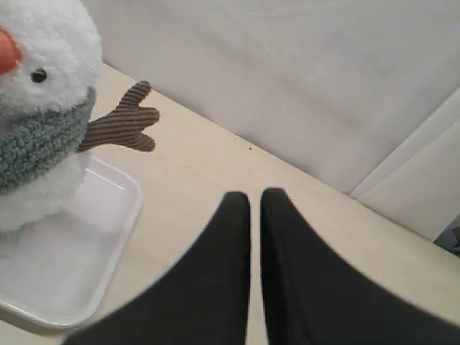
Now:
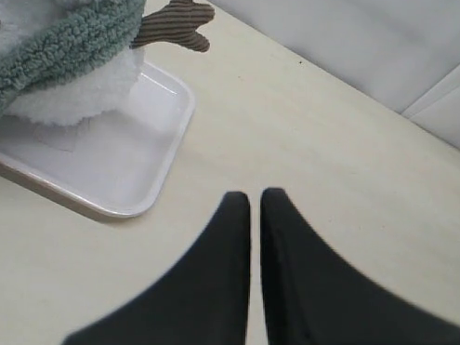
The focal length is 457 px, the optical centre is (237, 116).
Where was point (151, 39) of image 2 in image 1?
[98, 143]
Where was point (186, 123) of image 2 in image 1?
[134, 219]
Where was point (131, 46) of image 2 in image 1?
[77, 151]
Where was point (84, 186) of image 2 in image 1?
[23, 296]
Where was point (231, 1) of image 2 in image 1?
[182, 92]
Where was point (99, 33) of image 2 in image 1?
[44, 143]
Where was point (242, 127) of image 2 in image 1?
[191, 219]
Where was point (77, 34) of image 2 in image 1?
[21, 146]
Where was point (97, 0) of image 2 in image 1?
[43, 112]
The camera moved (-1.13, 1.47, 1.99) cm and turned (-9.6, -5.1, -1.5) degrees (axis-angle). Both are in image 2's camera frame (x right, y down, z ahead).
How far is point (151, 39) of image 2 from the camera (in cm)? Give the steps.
Match in image 1: (98, 143)
Lens distortion: small
Without the rotation = (98, 143) rotated by (9.6, 5.1, 1.5) degrees = (141, 63)
Disparity in y = 63 − 39 = 24 px
Pixels from centre = 63 − 116 = -53 px
Depth = (focal length × move down − pixels from centre × move ahead) ÷ disparity = (457 × 1.47 − (-53) × 1.99) ÷ 24 = (671.79 − (-105.47)) ÷ 24 = 777.26 ÷ 24 = 32.4 cm
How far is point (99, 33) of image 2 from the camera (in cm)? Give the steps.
Match in image 1: (44, 143)
Lens distortion: small
Without the rotation = (44, 143) rotated by (9.6, 5.1, 1.5) degrees = (90, 62)
Disparity in y = 62 − 33 = 29 px
Pixels from centre = 62 − 116 = -54 px
Depth = (focal length × move down − pixels from centre × move ahead) ÷ disparity = (457 × 1.47 − (-54) × 1.99) ÷ 29 = (671.79 − (-107.46)) ÷ 29 = 779.25 ÷ 29 = 26.9 cm
